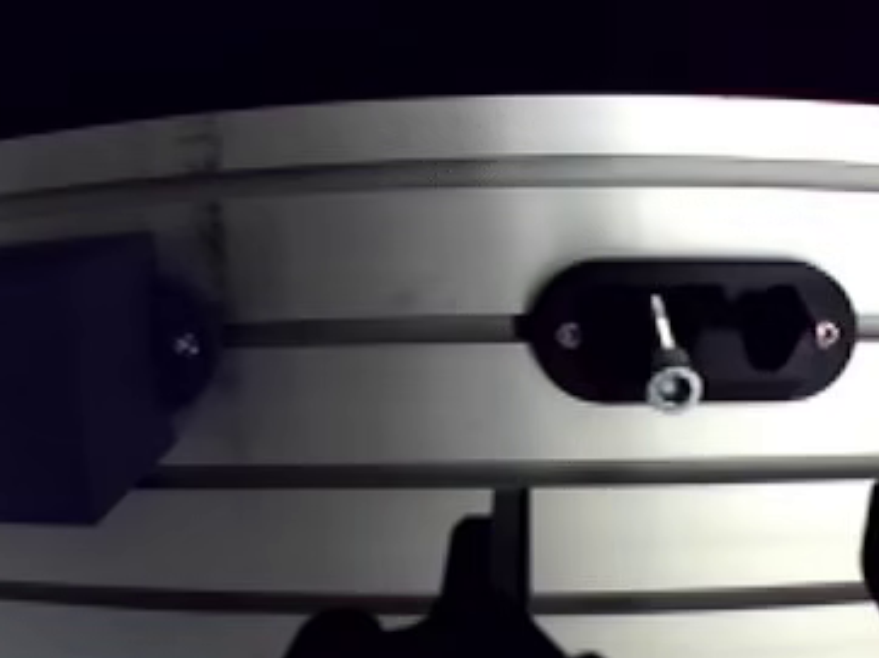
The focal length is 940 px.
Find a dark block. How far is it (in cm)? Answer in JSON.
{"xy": [15, 406], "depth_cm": 23.2}
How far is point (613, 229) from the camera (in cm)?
28.8
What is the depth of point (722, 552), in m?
0.323
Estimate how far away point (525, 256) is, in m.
0.291
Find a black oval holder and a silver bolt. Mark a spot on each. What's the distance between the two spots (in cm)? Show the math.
Black oval holder: at (727, 382), depth ≈ 29.1 cm
Silver bolt: at (673, 389), depth ≈ 25.1 cm
Difference across the image ≈ 2.3 cm
Depth difference = 29.1 − 25.1 = 4.0 cm
Total distance = √(difference across the image² + depth difference²) = √(2.3² + 4.0²) = 4.6 cm
